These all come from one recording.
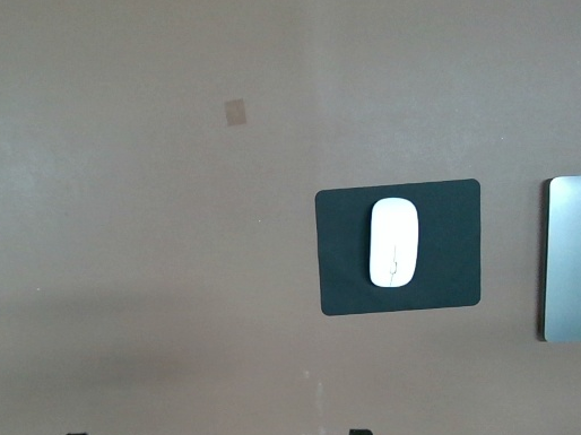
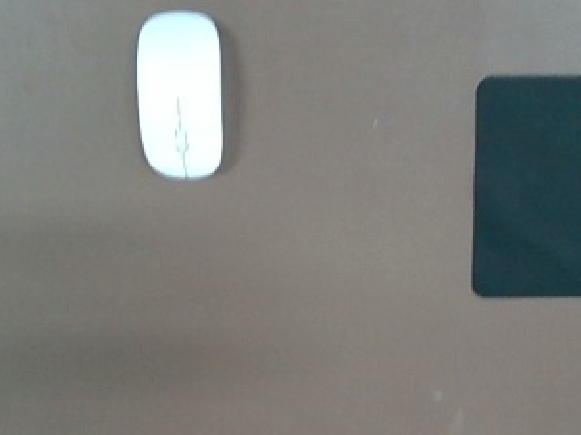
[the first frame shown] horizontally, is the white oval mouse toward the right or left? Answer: right
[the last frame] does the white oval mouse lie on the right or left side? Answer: left
